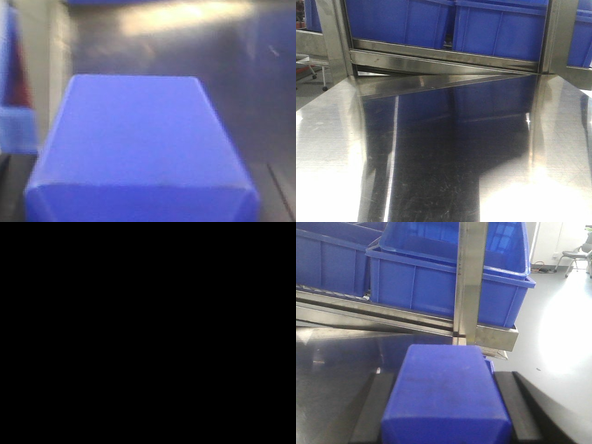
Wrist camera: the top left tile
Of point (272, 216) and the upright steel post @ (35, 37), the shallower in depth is point (272, 216).
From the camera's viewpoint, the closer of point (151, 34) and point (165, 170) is point (165, 170).
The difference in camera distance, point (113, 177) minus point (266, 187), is -2.0cm.
